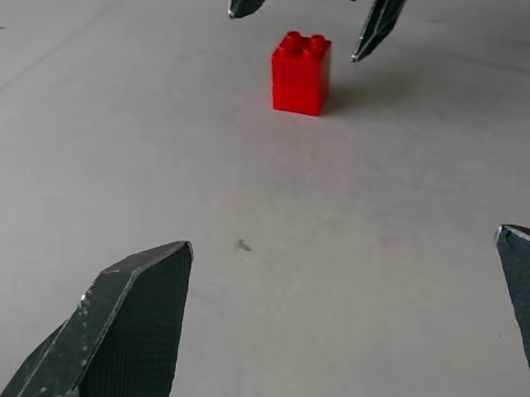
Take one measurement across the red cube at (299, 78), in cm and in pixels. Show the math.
True span ≈ 4.5 cm
Edges: (298, 112), (302, 35)
Span in pixels = √((302 - 298)² + (112 - 35)²) = 77 px
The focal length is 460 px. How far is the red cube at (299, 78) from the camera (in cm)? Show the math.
Depth = focal length · true span / span in pixels = 460 · 4.5 / 77 = 26.9 cm
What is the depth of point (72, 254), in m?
0.205
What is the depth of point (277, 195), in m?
0.235
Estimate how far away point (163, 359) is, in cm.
8.5
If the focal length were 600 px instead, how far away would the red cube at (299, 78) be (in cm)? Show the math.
Depth = focal length · true span / span in pixels = 600 · 4.5 / 77 = 35.1 cm
